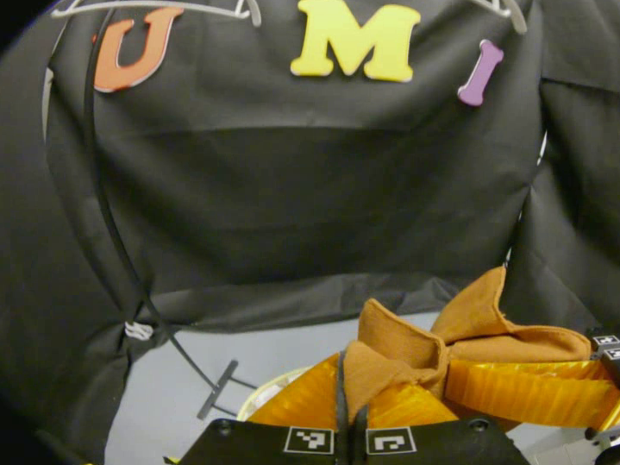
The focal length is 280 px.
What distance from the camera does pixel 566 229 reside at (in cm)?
61.2

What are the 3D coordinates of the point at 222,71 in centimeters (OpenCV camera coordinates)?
(-23.6, -43.5, 54.3)

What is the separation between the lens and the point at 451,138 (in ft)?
2.295

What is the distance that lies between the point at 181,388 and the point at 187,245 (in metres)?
0.635

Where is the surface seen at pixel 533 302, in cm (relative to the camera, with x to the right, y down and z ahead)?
(79.8, 29.7, 74.2)

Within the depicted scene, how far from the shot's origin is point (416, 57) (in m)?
0.555

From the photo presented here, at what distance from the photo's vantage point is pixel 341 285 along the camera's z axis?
1037 mm

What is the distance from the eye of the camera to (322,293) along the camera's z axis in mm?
1041

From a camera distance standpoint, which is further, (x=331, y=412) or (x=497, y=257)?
(x=497, y=257)

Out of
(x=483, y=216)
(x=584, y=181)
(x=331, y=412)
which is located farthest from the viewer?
(x=483, y=216)

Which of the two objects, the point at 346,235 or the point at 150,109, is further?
the point at 346,235

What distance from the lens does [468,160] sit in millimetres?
731

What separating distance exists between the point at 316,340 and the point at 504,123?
1122 millimetres

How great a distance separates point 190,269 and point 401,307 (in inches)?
33.02

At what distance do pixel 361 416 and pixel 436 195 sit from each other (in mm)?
862

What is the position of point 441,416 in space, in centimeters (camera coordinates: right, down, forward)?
(4.2, 7.4, 6.9)

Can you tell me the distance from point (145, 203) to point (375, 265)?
32.64 inches

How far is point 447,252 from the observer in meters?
0.945

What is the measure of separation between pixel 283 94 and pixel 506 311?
117.8 cm

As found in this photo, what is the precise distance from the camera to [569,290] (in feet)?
1.918

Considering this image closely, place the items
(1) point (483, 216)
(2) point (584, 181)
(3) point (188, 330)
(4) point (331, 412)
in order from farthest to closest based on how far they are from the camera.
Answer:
(3) point (188, 330) → (1) point (483, 216) → (2) point (584, 181) → (4) point (331, 412)

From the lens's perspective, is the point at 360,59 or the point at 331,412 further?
the point at 360,59

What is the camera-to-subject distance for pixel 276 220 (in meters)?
0.829
